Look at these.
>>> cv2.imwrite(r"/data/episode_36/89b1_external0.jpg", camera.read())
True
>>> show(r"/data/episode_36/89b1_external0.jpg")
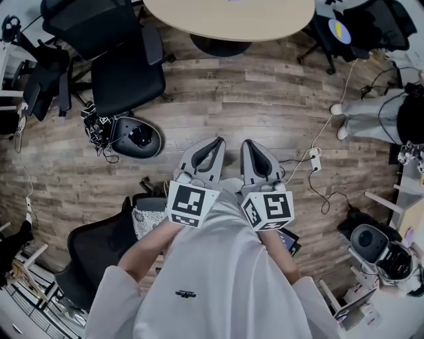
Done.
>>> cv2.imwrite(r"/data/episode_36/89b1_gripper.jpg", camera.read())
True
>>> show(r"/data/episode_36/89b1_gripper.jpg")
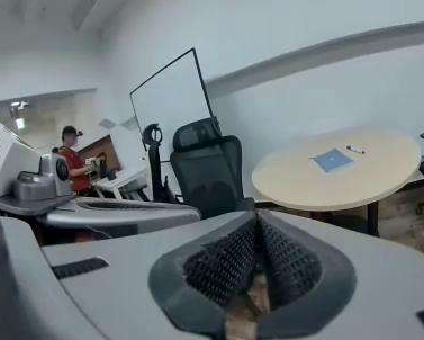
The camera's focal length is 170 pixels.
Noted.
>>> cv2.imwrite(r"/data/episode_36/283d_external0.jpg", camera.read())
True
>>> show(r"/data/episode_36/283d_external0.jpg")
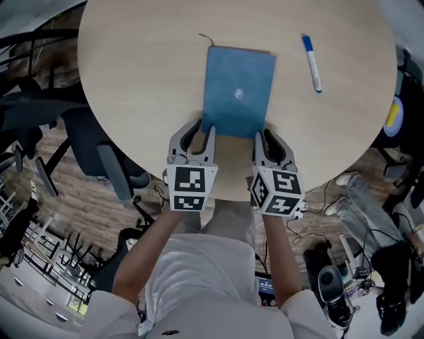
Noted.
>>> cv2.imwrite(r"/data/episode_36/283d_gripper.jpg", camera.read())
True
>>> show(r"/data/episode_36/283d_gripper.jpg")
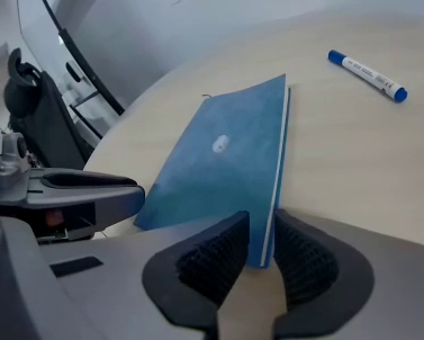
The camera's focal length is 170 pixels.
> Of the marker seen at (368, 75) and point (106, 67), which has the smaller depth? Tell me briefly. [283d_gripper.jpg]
The marker seen at (368, 75) is in front.
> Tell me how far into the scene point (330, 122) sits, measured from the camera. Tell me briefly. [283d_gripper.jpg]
The depth is 0.14 meters.
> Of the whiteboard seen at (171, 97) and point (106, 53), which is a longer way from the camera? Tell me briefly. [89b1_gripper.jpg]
Point (106, 53) is the more distant one.
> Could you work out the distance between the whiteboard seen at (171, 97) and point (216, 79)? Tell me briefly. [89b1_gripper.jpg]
It's about 0.46 meters.
